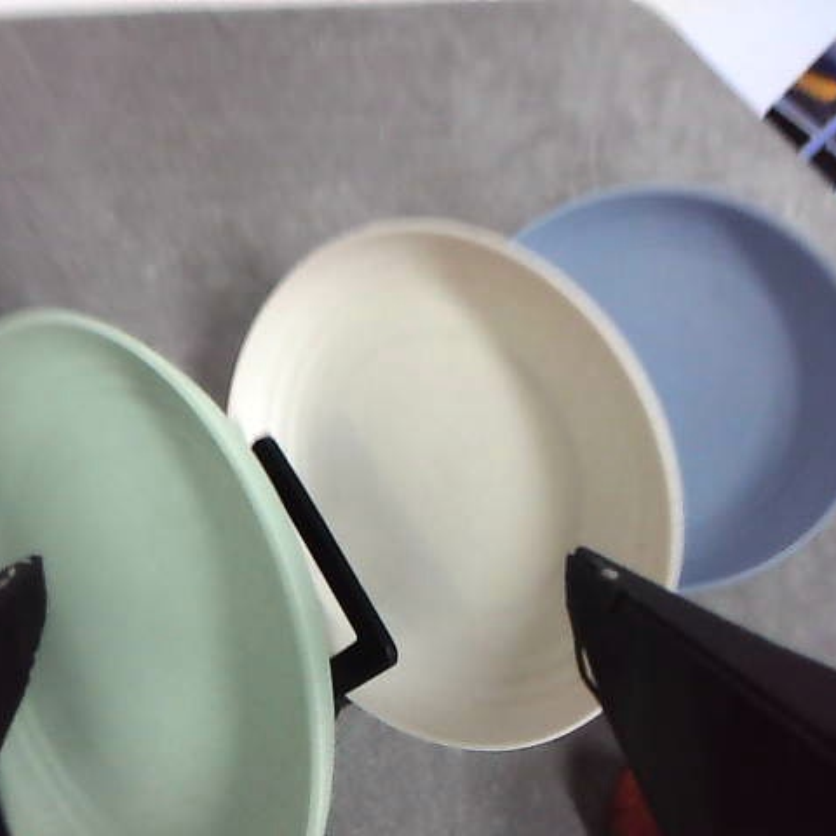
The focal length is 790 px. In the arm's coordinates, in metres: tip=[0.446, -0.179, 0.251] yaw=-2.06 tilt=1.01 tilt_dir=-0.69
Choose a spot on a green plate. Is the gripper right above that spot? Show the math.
Green plate: at (176, 714)
Spot straight below the gripper: (174, 758)
Offset right in the picture ≈ -0.001 m
Offset up in the picture ≈ 0.011 m
Picture right, in the arm's axes = (cos(yaw), sin(yaw)) = (cos(-2.06), sin(-2.06)) = (-0.470, -0.883)
Picture up, in the arm's axes = (-sin(yaw), cos(yaw)) = (0.883, -0.470)
Move = offset right × picture right + offset up × picture up = -0.001 × (-0.470, -0.883) + 0.011 × (0.883, -0.470) = (0.010, -0.004) m
Target = tip + move = (0.446, -0.179) + (0.010, -0.004) = (0.456, -0.183) m
Distance to move = √(0.010² + (-0.004)²) = 0.011 m
Lined up (within 0.02 m)? 0.011 < 0.02, so yes
